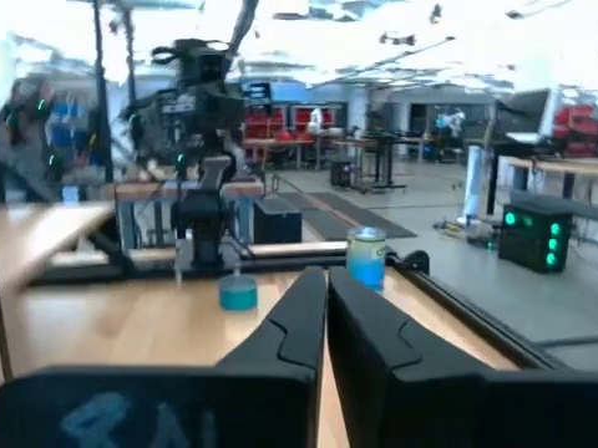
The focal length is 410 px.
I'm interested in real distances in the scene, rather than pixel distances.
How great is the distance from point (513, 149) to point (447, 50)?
1.871 metres

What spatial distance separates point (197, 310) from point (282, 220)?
2.110m

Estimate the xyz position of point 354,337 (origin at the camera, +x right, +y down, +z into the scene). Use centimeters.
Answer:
(1.1, 2.3, 8.0)

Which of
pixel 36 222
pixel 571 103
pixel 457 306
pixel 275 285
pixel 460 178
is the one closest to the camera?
pixel 36 222

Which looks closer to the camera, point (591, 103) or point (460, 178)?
point (591, 103)

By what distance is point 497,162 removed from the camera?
436.9cm

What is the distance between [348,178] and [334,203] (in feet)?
1.328

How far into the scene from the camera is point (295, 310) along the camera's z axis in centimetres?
7.7

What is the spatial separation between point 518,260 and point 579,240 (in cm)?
48.8

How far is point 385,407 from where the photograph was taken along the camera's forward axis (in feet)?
0.214

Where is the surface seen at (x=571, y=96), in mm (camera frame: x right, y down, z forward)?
(2458, -1157, 3659)

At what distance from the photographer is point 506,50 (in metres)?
4.863

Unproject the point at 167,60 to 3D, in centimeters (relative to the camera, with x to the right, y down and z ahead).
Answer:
(-21.4, -26.6, 63.7)

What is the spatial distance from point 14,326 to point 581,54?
4.664 metres

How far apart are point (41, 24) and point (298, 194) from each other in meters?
3.538

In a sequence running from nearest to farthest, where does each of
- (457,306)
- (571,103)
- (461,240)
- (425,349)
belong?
1. (425,349)
2. (457,306)
3. (571,103)
4. (461,240)

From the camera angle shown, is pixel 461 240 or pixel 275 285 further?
pixel 461 240

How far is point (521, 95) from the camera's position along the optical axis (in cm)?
384.6

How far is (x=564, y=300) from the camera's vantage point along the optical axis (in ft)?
9.243

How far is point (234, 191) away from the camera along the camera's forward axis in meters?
2.010

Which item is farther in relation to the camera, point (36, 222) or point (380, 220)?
point (380, 220)

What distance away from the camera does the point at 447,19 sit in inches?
191.93

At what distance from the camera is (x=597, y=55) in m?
3.604
